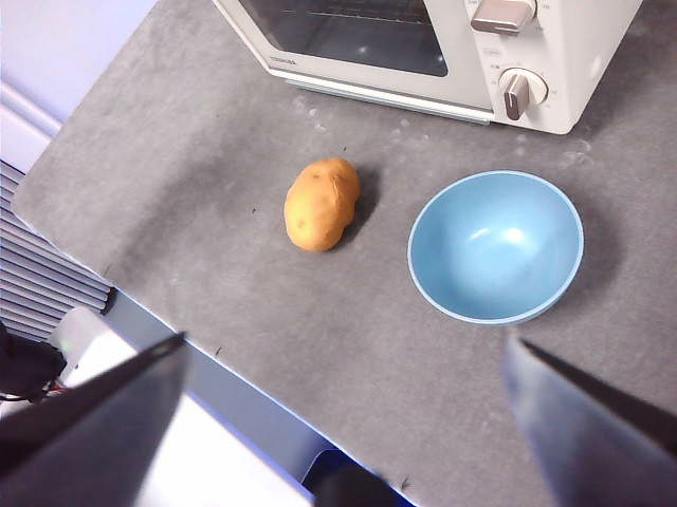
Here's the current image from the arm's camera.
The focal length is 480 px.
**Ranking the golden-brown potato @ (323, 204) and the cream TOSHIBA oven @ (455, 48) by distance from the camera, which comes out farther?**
The golden-brown potato.

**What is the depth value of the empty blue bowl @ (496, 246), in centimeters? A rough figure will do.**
39 cm.

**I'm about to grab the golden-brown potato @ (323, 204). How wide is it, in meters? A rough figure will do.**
0.07 m.

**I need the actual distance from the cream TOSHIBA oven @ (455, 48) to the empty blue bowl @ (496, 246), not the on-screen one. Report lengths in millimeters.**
159 mm.

